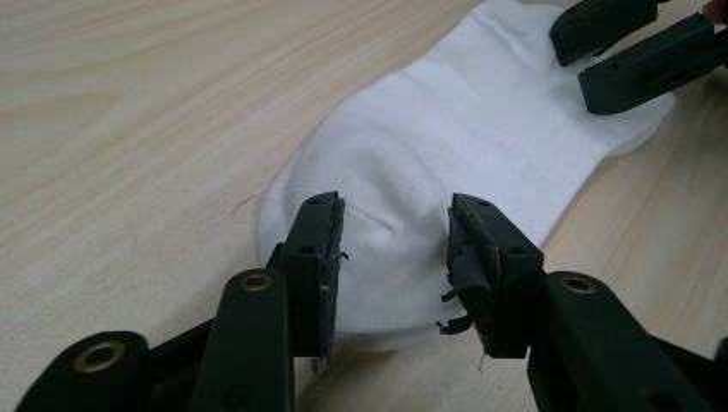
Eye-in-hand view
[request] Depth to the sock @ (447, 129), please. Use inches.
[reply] About 5.4 in.
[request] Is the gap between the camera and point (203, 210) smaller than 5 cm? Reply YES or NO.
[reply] NO.
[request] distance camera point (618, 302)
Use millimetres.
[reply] About 62 mm.
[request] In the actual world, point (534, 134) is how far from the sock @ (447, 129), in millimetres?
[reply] About 40 mm.
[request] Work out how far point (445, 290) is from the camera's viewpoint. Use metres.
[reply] About 0.097 m.
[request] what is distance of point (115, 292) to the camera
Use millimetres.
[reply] About 99 mm.
